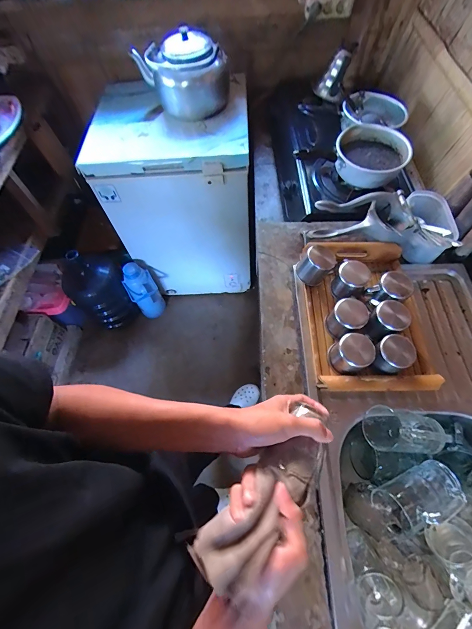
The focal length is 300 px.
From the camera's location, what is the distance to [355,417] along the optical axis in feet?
1.824

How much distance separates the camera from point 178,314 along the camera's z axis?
1669mm

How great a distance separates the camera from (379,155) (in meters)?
0.851

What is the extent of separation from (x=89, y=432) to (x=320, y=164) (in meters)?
0.928

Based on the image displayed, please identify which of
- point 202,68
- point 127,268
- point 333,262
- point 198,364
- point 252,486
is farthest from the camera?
point 198,364

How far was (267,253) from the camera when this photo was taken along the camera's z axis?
736 mm

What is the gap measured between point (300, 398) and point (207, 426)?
14.1cm

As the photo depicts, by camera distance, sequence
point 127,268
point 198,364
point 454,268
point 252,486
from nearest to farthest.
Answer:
point 252,486 → point 454,268 → point 127,268 → point 198,364

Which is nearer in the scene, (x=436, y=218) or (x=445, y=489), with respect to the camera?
(x=445, y=489)

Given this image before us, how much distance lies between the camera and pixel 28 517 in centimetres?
20.0

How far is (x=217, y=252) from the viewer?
56.51 inches

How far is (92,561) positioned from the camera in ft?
0.786

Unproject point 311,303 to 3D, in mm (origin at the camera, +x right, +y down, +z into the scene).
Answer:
(169, -25, 668)

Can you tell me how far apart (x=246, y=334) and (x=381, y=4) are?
1417mm

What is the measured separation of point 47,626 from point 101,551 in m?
0.065

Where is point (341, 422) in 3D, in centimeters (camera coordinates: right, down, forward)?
(19.6, 20.1, 55.1)

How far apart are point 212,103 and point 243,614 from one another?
1311mm

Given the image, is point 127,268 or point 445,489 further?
point 127,268

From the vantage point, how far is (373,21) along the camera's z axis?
109.4 centimetres

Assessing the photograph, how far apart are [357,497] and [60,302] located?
1.518 metres

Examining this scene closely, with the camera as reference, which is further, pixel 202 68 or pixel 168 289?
pixel 168 289

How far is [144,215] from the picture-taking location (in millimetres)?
1241

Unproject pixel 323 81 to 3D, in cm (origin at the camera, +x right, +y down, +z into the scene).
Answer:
(30.1, -80.3, 102.0)
